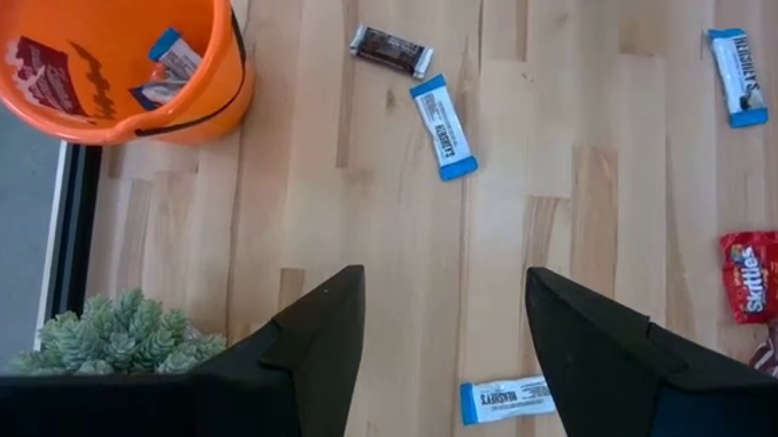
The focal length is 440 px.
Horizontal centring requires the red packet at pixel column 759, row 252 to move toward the left.
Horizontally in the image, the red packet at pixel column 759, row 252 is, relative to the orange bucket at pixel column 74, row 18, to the right.
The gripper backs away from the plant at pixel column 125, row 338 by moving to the right.
